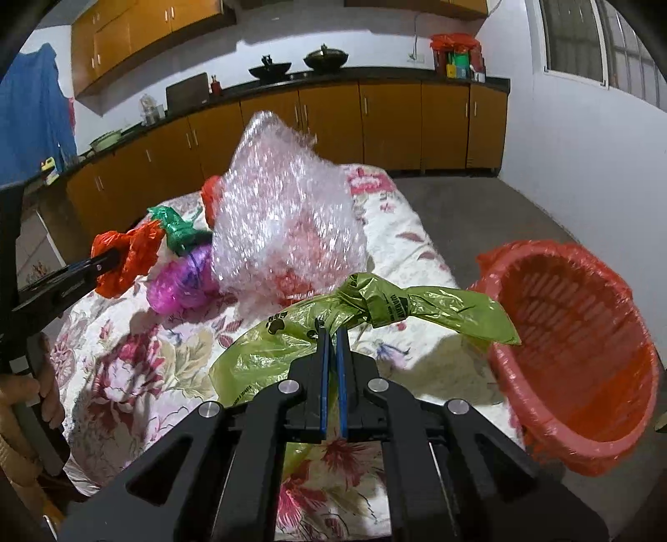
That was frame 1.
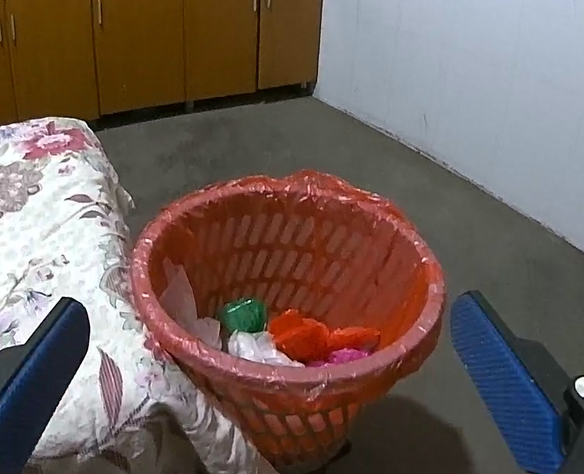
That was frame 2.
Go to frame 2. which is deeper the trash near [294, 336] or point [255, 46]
point [255, 46]
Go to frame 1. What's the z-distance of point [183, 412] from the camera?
0.155 m
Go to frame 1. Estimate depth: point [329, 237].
0.224 m
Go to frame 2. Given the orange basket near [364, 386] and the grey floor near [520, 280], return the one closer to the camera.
the orange basket
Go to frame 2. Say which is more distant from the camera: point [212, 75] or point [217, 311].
point [212, 75]
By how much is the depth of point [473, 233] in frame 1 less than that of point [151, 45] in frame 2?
0.543 m
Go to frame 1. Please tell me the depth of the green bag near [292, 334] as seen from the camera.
0.134 m
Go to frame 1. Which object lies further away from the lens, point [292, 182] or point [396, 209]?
point [396, 209]
